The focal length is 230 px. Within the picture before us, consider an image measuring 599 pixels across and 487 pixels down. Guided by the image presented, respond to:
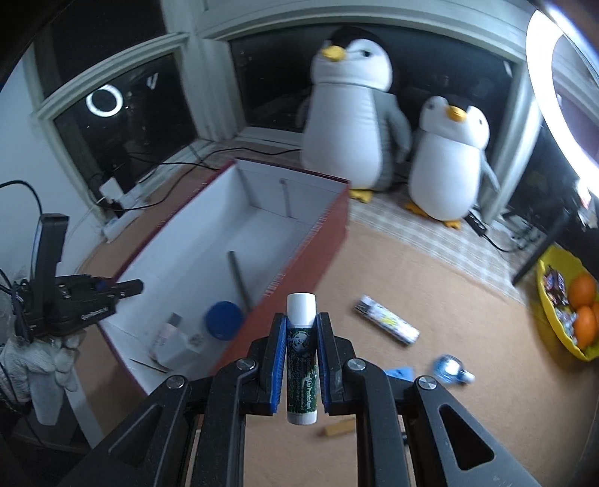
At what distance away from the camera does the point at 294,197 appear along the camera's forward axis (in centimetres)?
33.3

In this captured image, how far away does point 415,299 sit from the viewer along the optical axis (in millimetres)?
274

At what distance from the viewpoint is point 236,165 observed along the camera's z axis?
0.334 meters

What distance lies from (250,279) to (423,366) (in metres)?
0.253

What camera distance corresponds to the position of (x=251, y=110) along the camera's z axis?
56.5 cm

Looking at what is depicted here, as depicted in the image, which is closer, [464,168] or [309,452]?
[309,452]

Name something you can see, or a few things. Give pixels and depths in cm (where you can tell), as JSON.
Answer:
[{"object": "yellow bowl", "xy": [550, 306]}, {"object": "wooden clothespin", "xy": [337, 427], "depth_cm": 18.8}, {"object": "patterned lighter", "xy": [387, 324], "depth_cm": 25.0}, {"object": "tan carpet", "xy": [411, 284], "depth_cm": 28.8}, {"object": "small blue bottle", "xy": [451, 368], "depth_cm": 20.4}, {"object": "box", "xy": [299, 262], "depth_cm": 21.4}]

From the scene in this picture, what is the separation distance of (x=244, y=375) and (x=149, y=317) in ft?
0.993

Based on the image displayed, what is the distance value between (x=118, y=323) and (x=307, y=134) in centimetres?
42.7

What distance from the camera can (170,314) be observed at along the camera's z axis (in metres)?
0.291

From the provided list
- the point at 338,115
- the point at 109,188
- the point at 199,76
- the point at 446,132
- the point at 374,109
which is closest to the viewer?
the point at 446,132

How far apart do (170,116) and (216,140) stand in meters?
0.170

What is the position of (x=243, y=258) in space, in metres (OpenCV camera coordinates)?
(-0.085, -0.002, 0.337)

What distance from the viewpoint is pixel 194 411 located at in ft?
0.204

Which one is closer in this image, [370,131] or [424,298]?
[424,298]

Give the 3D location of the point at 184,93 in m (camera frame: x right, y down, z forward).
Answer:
(-0.332, -0.477, 0.468)

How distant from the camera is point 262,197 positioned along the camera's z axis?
0.374 m

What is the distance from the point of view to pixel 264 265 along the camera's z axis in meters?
0.328
